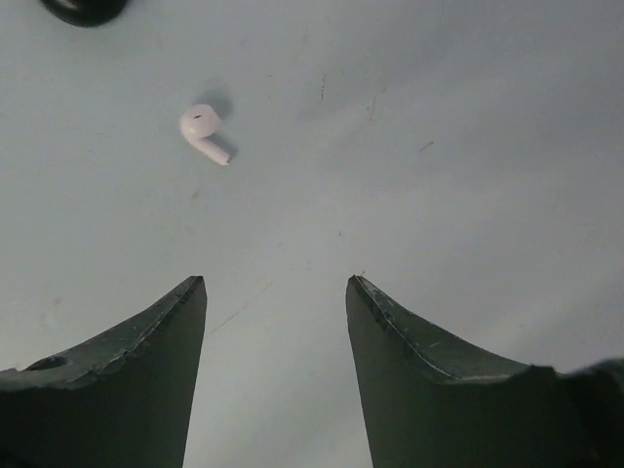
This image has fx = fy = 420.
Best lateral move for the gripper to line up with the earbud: left.
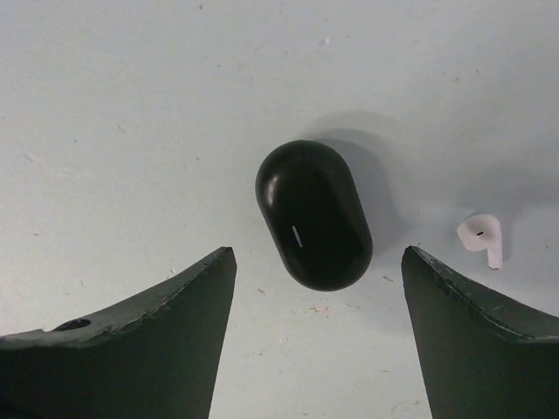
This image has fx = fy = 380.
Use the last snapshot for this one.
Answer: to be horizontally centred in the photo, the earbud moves left.
